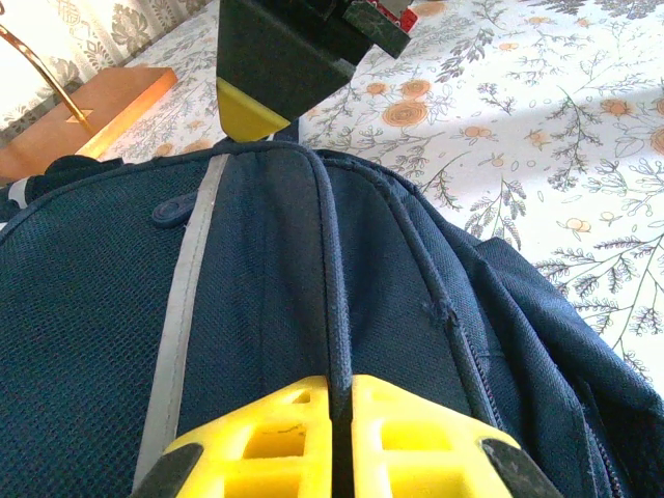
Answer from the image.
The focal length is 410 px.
Operator: Depth to the surface at (327, 281), please. Measure in cm.
Robot: 10.4
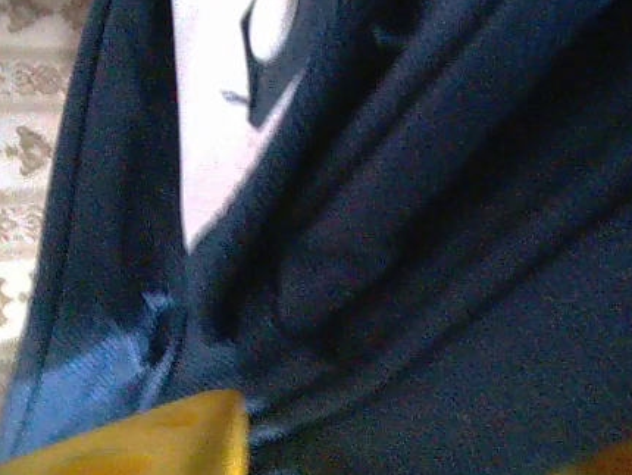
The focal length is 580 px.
Operator: Depth to the surface at (168, 422), please. Measure in cm.
Robot: 8.1
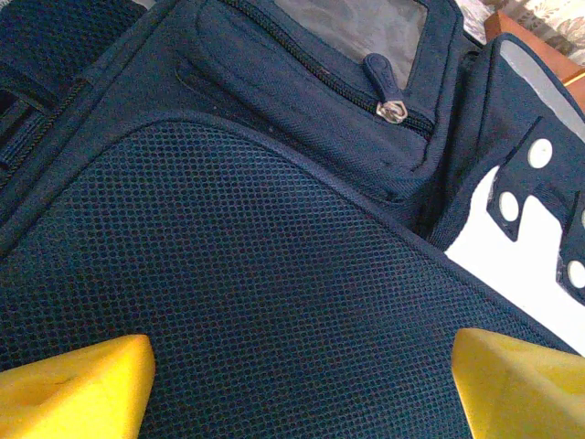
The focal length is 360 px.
Operator: Depth to the surface at (563, 392), please. Measure in cm.
Robot: 6.1
